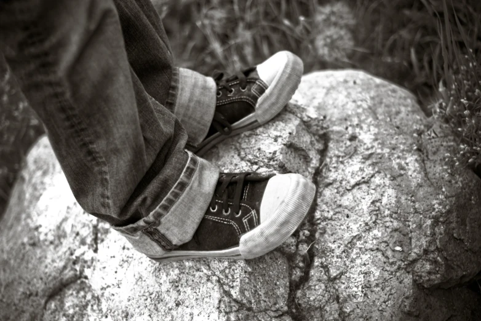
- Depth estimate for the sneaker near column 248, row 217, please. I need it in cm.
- 70.7 centimetres.
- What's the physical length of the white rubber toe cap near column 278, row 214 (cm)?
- 12.3 centimetres.
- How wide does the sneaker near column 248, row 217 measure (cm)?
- 11.3 centimetres.
